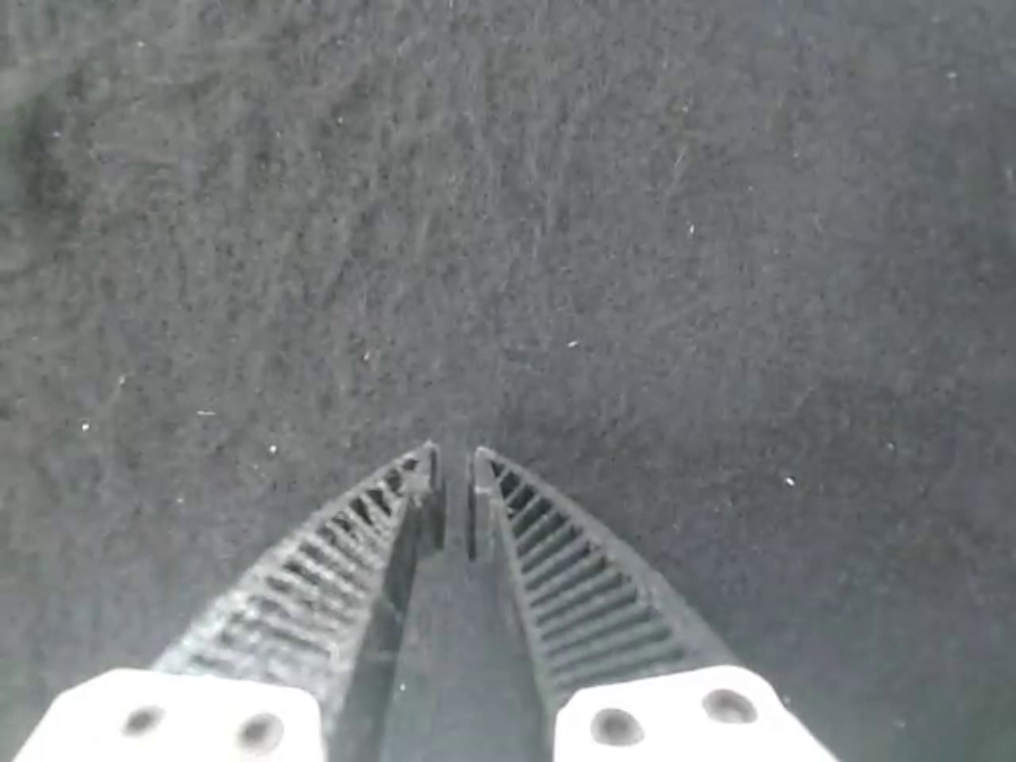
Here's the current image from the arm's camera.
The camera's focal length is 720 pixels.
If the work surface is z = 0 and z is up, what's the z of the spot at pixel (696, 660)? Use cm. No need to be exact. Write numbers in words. five centimetres
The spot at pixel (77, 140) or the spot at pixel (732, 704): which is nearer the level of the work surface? the spot at pixel (77, 140)
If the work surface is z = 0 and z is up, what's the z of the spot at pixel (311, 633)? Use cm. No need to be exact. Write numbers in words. five centimetres
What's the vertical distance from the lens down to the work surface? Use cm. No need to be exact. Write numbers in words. thirteen centimetres
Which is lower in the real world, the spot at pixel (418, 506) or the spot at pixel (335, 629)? the spot at pixel (418, 506)
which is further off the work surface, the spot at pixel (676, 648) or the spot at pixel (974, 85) the spot at pixel (676, 648)
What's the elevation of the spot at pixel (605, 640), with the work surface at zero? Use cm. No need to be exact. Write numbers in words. four centimetres
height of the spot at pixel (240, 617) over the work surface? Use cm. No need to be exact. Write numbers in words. five centimetres
